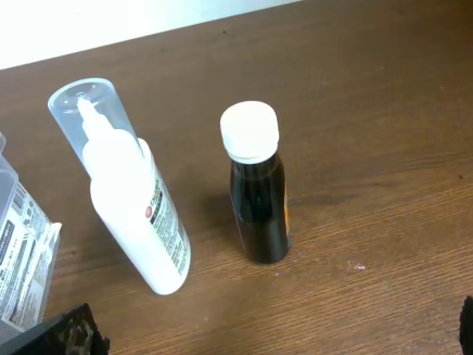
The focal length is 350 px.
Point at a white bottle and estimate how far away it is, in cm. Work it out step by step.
Pixel: (130, 197)
Edge pixels: (93, 201), (158, 171)
Span in pixels = √((158 - 93)² + (201 - 171)²) = 72 px
Actual span ≈ 3.7 cm
Distance from the camera = focal length × actual span / span in pixels = 350 × 3.7 / 72 = 18.0 cm
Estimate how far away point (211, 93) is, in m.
0.414
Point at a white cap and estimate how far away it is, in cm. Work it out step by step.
Pixel: (248, 118)
Edge pixels: (249, 101), (249, 163)
Span in pixels = 163 - 101 = 62 px
Actual span ≈ 3.4 cm
Distance from the camera = focal length × actual span / span in pixels = 350 × 3.4 / 62 = 19.2 cm
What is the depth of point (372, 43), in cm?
45.5
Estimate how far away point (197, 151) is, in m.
0.345
